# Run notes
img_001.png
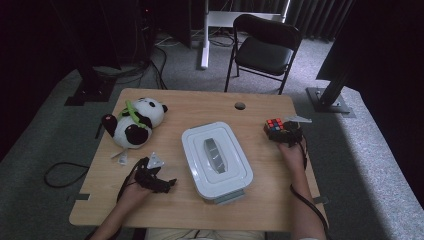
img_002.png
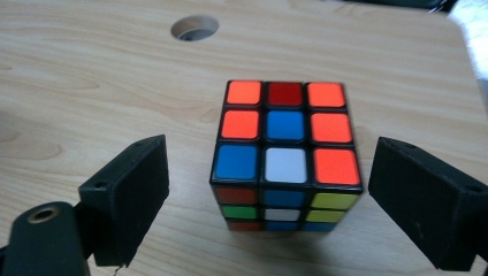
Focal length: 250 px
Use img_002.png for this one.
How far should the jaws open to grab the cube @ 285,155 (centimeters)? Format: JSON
{"estimate_cm": 4.9}

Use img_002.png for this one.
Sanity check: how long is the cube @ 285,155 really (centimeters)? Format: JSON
{"estimate_cm": 7.3}

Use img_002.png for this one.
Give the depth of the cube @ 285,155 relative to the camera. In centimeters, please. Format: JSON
{"estimate_cm": 8.0}

